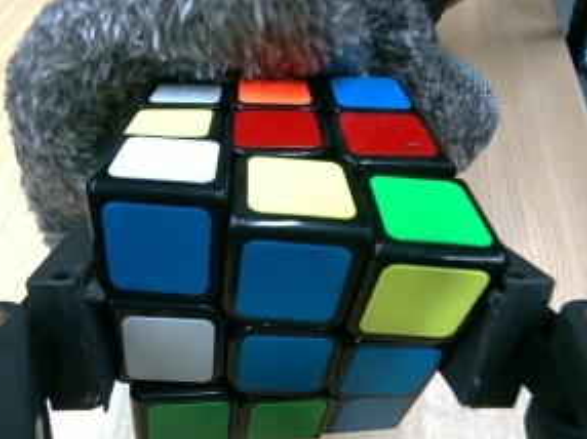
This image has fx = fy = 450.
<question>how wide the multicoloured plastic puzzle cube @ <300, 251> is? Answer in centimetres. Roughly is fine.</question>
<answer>6 centimetres.</answer>
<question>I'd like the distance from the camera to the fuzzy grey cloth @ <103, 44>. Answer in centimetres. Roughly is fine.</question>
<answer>10 centimetres.</answer>
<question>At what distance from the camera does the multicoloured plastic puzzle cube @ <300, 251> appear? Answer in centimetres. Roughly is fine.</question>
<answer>7 centimetres.</answer>
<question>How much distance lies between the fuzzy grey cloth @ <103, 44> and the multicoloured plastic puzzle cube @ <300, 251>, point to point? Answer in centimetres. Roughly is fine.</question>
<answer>7 centimetres.</answer>
